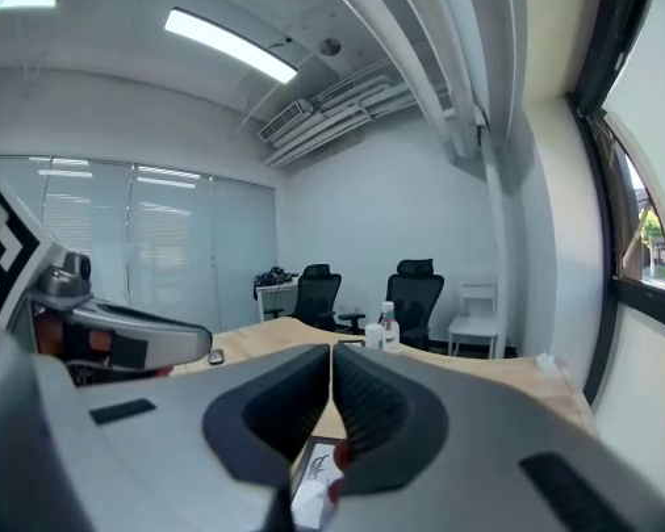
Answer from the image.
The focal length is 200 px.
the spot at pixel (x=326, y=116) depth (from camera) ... 2.05 metres.
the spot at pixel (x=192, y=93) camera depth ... 1.79 metres.
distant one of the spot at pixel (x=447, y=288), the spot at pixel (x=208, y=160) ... The spot at pixel (x=208, y=160).
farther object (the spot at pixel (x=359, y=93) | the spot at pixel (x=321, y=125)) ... The spot at pixel (x=321, y=125).
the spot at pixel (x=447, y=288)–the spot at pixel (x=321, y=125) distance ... 2.46 metres.
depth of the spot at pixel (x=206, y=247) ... 2.44 metres.
